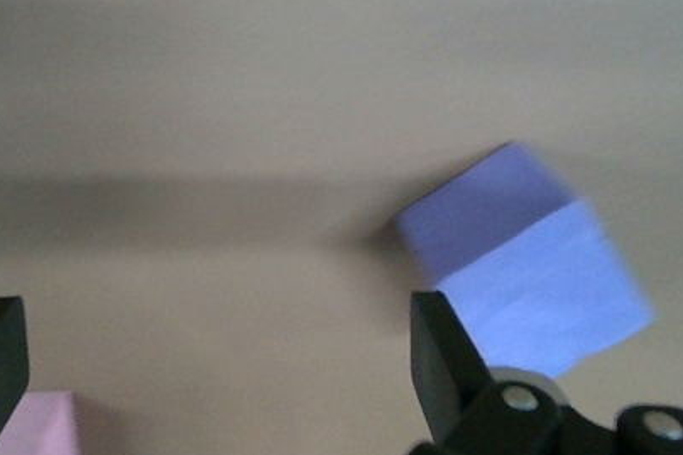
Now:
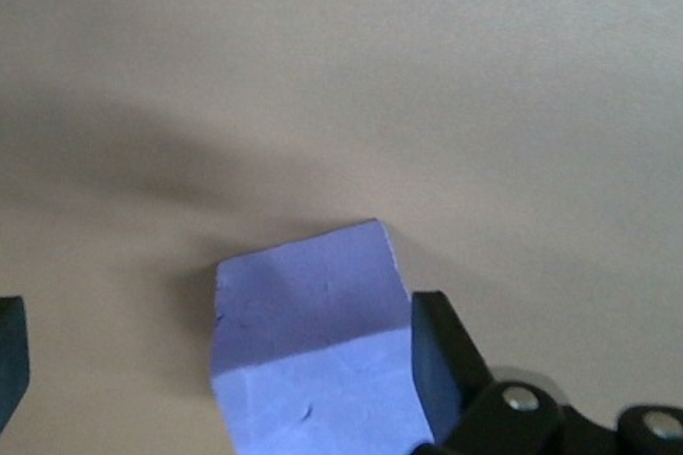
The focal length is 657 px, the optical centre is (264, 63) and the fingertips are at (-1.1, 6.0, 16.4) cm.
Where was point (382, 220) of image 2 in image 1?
[517, 139]
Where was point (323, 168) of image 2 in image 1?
[448, 114]
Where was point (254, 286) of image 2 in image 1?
[433, 220]
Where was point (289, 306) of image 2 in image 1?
[469, 223]
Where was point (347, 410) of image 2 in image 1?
[547, 281]
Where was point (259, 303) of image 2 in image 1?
[443, 229]
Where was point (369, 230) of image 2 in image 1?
[510, 150]
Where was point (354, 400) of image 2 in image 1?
[549, 272]
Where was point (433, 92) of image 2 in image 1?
[522, 25]
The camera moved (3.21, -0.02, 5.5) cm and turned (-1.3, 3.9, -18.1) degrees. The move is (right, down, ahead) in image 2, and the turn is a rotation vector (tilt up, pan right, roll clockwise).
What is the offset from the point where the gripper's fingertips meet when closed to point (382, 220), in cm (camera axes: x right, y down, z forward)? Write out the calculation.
Same point in image 1: (517, 139)
Lens distortion: small
Corrected for the turn = (517, 139) rotated by (1.3, -3.9, 18.1) degrees = (434, 189)
Disparity in x = 434 − 382 = 52 px
Pixels from centre = 434 − 264 = 170 px
Depth = (focal length × move right − pixels from centre × move ahead) / disparity = (657 × 3.21 − 170 × 5.5) / 52 = (2108.97 − 935) / 52 = 1173.97 / 52 = 22.6 cm
Right of the camera = (x − centre x) × depth / focal length = (382 − 264) × 22.6 / 657 = 4.1 cm
Down from the camera = (y − centre y) × depth / focal length = (220 − 63) × 22.6 / 657 = 5.4 cm
From the fingertips = (right, down, depth) − fingertips = (4.1, 5.4, 22.6) − (-1.1, 6.0, 16.4) = (5.2, -0.6, 6.2) cm
Between the fingers? no
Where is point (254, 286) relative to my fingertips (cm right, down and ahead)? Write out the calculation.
Same point in image 1: (433, 220)
Lens distortion: small
Corrected for the turn = (433, 220) rotated by (1.3, -3.9, 18.1) degrees = (333, 240)
Disparity in x = 333 − 254 = 79 px
Pixels from centre = 333 − 264 = 69 px
Depth = (focal length × move right − pixels from centre × move ahead) / disparity = (657 × 3.21 − 69 × 5.5) / 79 = (2108.97 − 379.5) / 79 = 1729.47 / 79 = 21.9 cm
Right of the camera = (x − centre x) × depth / focal length = (254 − 264) × 21.9 / 657 = -0.3 cm
Down from the camera = (y − centre y) × depth / focal length = (286 − 63) × 21.9 / 657 = 7.4 cm
From the fingertips = (right, down, depth) − fingertips = (-0.3, 7.4, 21.9) − (-1.1, 6.0, 16.4) = (0.8, 1.4, 5.5) cm
Between the fingers? no
